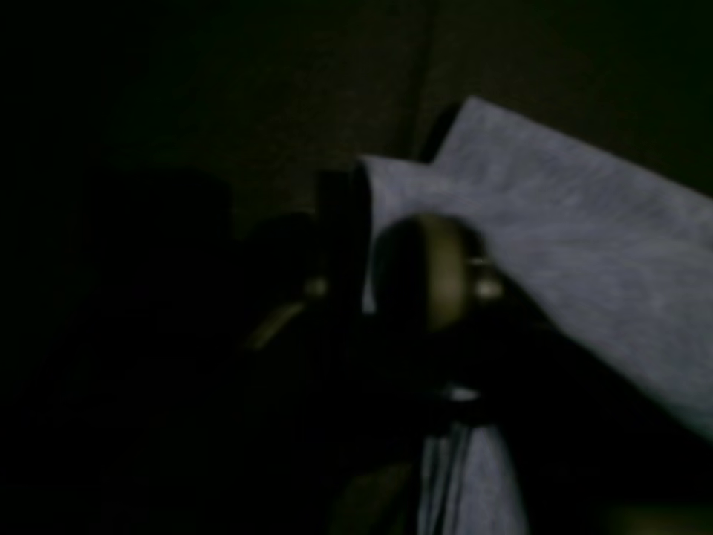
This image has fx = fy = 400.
Prompt: What's nearer the camera in this picture, the shirt @ (654, 299) or the point at (433, 53)?
Response: The shirt @ (654, 299).

Prompt: Could you check which is nearer to the camera, the point at (593, 285) or the point at (704, 159)?
Response: The point at (593, 285).

Prompt: Can you estimate how far the point at (433, 53) is from the shirt @ (654, 299)?
Response: 117 mm.

Prompt: How far does the camera sit from the point at (704, 100)?
Response: 151 mm.

Prompt: Say the depth of the point at (574, 212).
Response: 133 mm.

Prompt: Tell me the distance from the viewpoint to the point at (616, 96).
Response: 150 mm.

Prompt: How far back from the lens is the point at (411, 146)?
Response: 142 mm.

Prompt: How far are the point at (704, 159) and the point at (574, 212) from each other?
Response: 71 mm.

